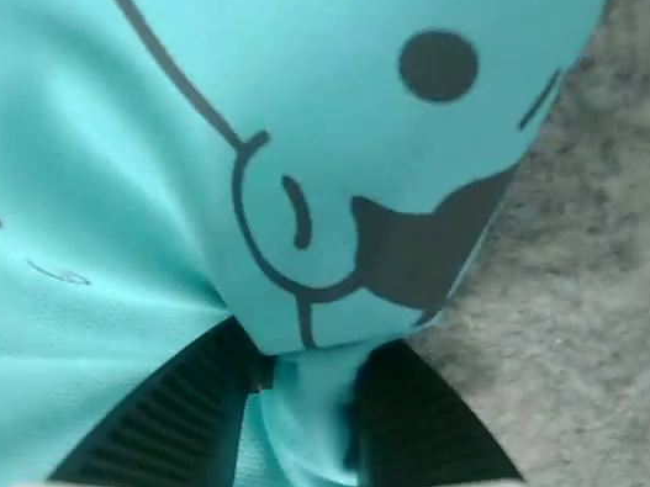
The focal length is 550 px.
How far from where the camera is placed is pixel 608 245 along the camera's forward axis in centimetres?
10.6

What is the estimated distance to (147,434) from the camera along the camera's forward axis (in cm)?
9.0

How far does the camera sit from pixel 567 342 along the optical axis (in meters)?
0.117

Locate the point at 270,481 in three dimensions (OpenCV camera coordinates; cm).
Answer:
(-1.3, 5.6, 13.3)

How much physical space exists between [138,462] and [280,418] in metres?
0.041

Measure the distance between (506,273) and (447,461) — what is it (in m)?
0.040

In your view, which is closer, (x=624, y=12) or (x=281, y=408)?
(x=624, y=12)

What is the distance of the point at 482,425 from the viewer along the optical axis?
0.093 metres

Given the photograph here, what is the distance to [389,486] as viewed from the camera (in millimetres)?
83

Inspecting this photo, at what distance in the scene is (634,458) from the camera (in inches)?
5.33

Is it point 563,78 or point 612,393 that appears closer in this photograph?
point 563,78

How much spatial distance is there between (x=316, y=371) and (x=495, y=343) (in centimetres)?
3.8

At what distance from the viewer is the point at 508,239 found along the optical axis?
0.105m

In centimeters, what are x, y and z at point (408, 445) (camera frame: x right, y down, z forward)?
(1.3, 3.2, 9.0)

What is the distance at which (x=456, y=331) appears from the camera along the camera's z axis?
0.378 ft

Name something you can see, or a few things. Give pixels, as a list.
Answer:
- teal shirt (175, 121)

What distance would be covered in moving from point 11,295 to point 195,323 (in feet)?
0.138
